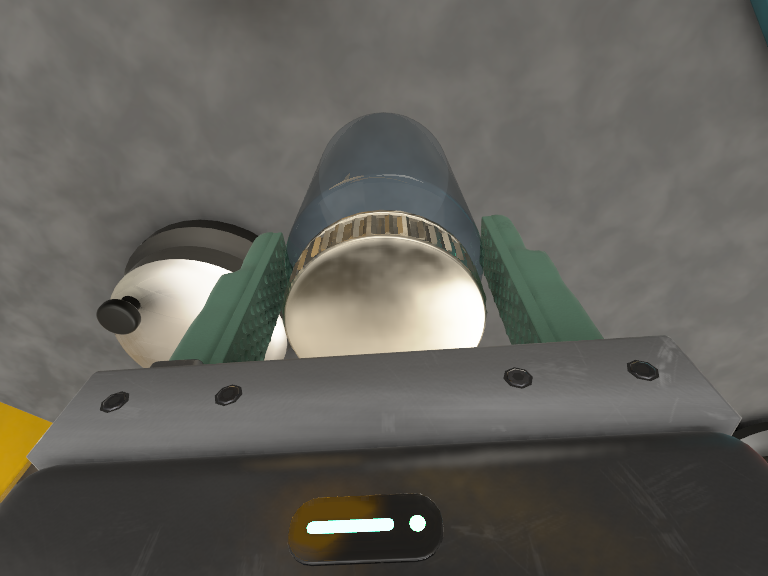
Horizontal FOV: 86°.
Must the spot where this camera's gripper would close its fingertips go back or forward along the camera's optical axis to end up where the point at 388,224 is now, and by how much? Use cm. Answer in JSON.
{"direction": "back", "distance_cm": 4.5}

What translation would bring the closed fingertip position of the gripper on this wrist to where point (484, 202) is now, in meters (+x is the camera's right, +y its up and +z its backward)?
(0.103, 0.071, -0.261)

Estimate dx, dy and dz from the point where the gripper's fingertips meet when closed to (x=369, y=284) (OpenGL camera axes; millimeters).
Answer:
(-4, -15, 41)

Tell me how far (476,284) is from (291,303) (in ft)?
0.183

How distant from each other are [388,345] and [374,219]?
4.1cm

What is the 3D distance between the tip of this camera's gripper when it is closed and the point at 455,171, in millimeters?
272

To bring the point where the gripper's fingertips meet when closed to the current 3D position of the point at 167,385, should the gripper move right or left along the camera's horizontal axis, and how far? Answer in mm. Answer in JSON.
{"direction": "left", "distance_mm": 40}

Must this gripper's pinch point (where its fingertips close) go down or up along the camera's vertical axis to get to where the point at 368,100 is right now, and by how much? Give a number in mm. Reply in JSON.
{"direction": "up", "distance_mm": 152}

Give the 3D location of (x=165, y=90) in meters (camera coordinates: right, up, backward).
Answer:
(-0.193, 0.174, -0.365)

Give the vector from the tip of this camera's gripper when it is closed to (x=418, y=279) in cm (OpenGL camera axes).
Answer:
(1.0, -1.4, 4.2)

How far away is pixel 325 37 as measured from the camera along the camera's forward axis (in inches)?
13.52

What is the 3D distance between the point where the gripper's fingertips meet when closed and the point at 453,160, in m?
0.269

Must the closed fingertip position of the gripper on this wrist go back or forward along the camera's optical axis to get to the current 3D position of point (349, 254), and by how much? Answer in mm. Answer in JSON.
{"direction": "back", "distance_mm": 47}

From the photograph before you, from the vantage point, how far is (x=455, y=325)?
0.429ft

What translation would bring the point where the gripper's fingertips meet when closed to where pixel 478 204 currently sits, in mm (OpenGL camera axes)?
(98, 70, -262)

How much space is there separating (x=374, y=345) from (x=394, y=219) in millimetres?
41

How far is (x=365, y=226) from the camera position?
0.118 meters

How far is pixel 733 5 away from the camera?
332mm

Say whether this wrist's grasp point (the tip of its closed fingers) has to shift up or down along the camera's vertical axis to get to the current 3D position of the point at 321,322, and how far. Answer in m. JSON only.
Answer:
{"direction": "down", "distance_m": 0.027}

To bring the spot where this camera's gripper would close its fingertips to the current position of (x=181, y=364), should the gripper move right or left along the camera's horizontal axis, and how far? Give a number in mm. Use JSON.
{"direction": "left", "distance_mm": 46}
